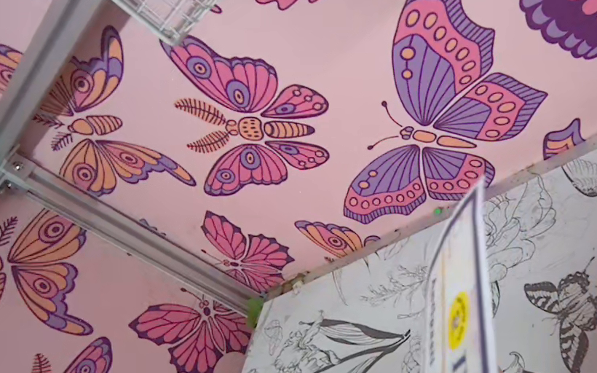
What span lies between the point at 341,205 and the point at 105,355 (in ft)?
1.24

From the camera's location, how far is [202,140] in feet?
2.13

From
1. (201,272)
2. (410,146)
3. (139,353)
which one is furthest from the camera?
(201,272)

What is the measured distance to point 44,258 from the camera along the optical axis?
75.8 cm

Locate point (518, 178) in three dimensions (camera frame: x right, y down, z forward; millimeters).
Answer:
(245, -10, 510)

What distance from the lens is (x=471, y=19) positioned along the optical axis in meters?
0.42

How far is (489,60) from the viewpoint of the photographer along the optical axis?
0.45 m

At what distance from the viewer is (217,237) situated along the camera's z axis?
79.2 cm

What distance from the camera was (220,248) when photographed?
0.81 metres

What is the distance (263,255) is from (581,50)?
1.762 ft

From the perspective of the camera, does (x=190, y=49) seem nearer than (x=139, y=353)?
Yes

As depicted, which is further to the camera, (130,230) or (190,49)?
(130,230)

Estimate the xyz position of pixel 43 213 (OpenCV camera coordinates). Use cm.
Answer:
(-32.9, 3.9, 77.9)

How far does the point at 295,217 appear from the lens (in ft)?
2.31

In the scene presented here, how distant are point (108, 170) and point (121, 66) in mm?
186

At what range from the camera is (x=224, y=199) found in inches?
28.33

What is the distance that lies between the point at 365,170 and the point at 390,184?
36 millimetres

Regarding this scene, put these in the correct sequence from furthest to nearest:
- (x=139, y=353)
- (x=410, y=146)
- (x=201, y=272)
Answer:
(x=201, y=272), (x=139, y=353), (x=410, y=146)

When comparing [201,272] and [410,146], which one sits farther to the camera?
[201,272]

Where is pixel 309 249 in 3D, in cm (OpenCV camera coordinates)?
(2.2, 8.8, 75.0)

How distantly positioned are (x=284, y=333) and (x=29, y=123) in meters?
0.40

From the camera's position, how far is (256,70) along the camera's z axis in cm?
54.7

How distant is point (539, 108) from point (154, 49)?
15.68 inches
